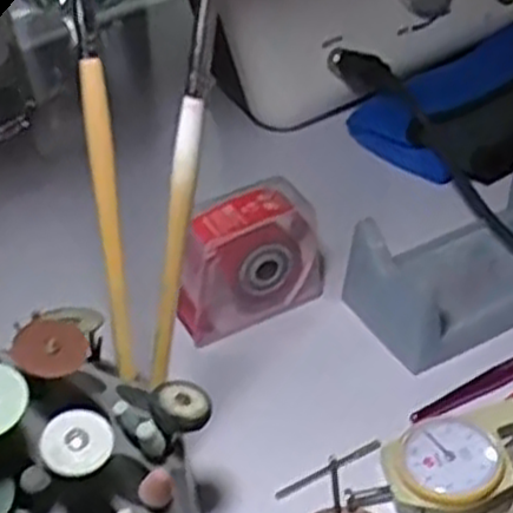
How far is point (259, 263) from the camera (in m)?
0.374
